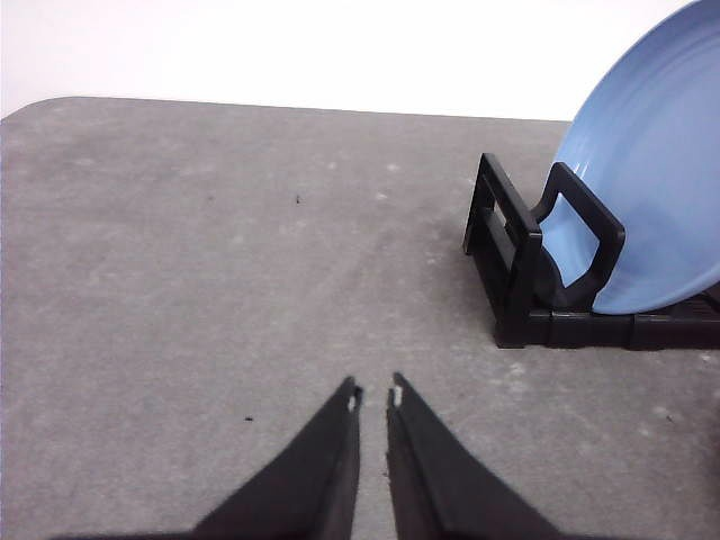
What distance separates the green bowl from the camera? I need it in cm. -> Not in view
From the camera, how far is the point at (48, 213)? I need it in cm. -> 41.3 cm
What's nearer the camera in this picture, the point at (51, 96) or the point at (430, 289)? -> The point at (430, 289)
